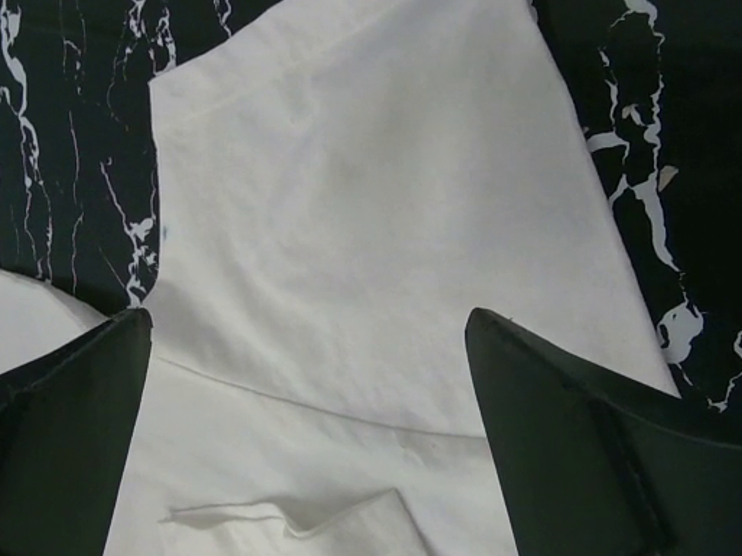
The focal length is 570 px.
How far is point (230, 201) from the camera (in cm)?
26.8
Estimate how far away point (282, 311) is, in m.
0.263
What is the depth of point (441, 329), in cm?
22.0
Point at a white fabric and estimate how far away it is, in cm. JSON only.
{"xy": [376, 168], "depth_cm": 22.3}
